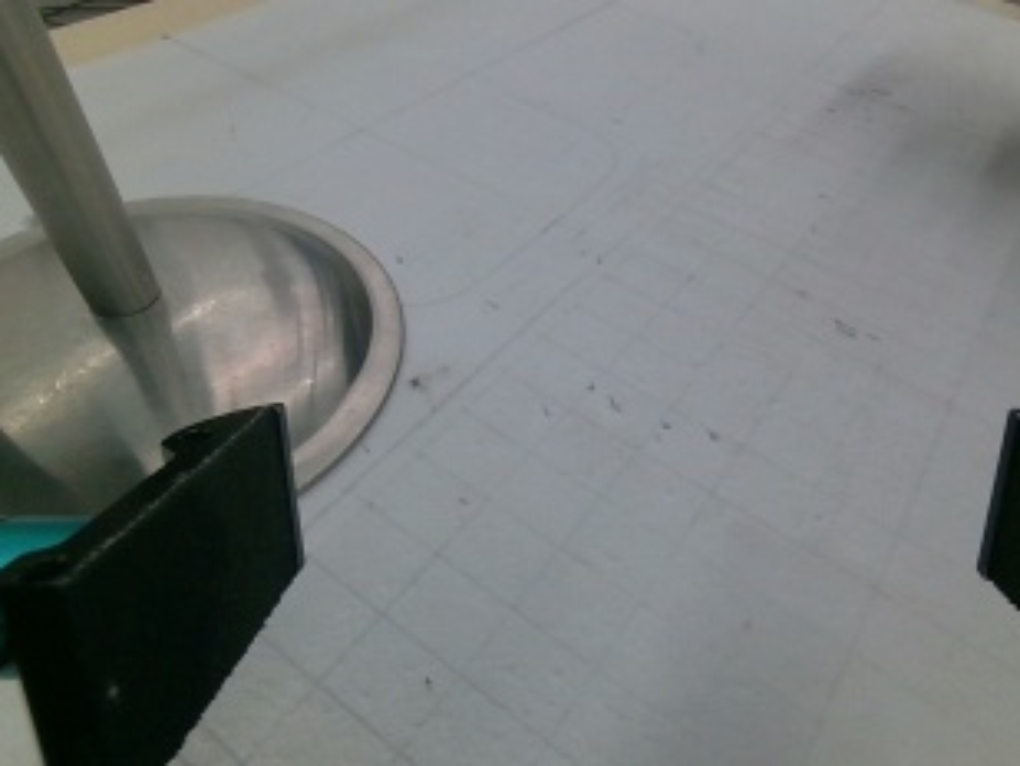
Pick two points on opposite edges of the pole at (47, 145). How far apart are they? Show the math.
True size ≈ 1.9 cm
Endpoints: (9, 167), (87, 124)
Apparent size = √((87 - 9)² + (167 - 124)²) = 89 px
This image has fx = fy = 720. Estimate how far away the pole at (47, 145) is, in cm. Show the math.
Distance = focal length × true size / apparent size = 720 × 1.9 / 89 = 15.4 cm
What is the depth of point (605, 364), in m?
0.225
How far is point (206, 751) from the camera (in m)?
0.142
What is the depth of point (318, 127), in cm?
30.0
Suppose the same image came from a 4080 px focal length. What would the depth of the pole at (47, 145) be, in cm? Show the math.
Distance = focal length × true size / apparent size = 4080 × 1.9 / 89 = 87.1 cm
